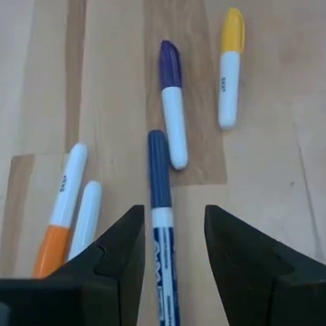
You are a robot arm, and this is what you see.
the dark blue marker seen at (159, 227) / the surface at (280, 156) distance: 8.2 centimeters
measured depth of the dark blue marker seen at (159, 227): 15.5 centimeters
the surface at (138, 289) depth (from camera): 8.4 centimeters
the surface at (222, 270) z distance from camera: 8.8 centimeters
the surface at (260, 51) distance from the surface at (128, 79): 9.1 centimeters
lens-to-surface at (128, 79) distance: 20.0 centimeters
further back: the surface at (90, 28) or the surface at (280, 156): the surface at (90, 28)
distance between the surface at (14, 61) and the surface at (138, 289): 19.8 centimeters
